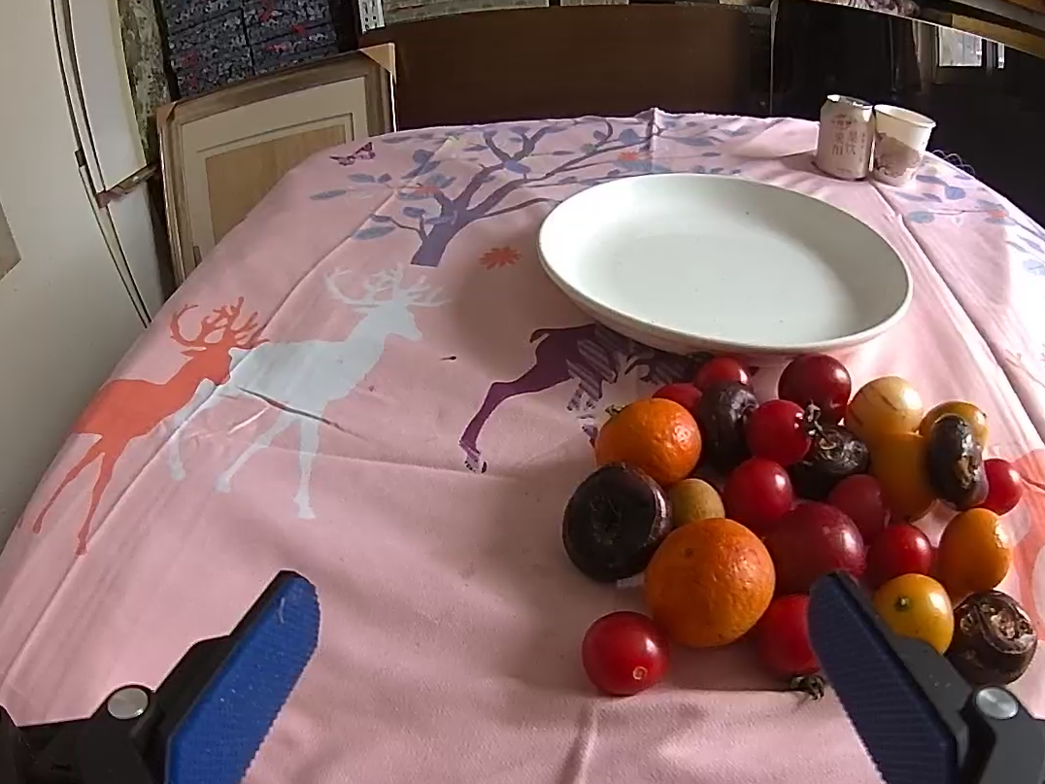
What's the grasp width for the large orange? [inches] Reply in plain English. The large orange: about 1.8 inches.
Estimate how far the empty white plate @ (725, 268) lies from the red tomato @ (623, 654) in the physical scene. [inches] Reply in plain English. That's roughly 12.1 inches.
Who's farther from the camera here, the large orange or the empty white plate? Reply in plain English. The empty white plate is more distant.
